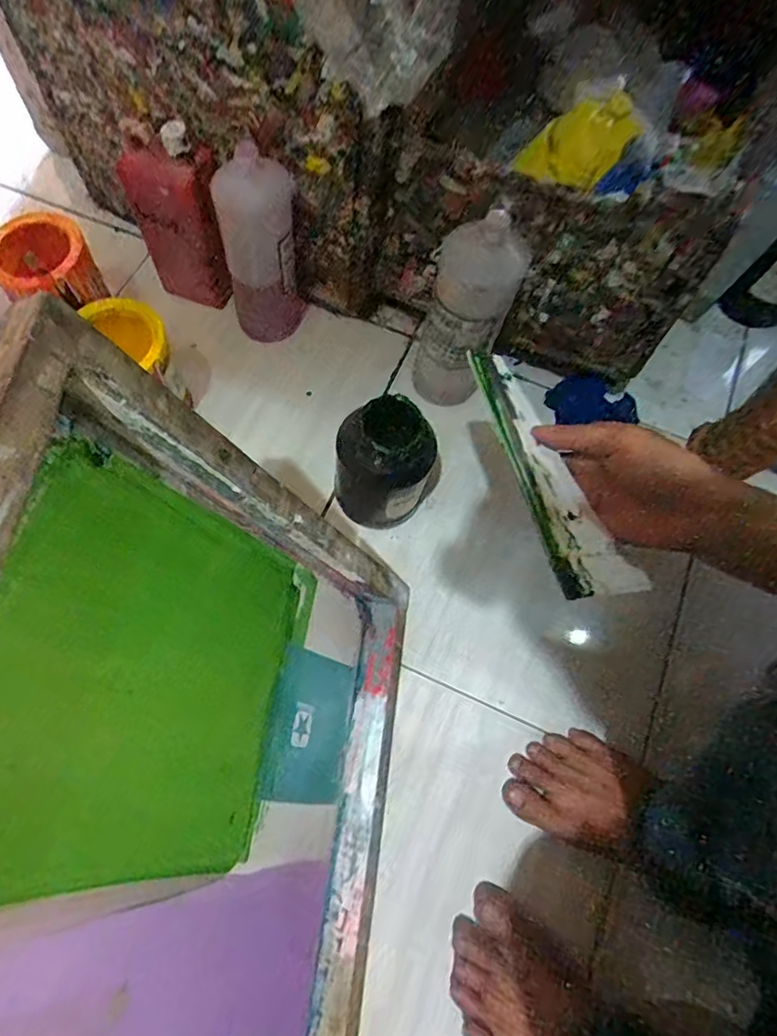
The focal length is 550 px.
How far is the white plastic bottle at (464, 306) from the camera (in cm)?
58.6
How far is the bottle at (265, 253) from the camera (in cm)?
63.9
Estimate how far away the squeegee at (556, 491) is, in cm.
40.6
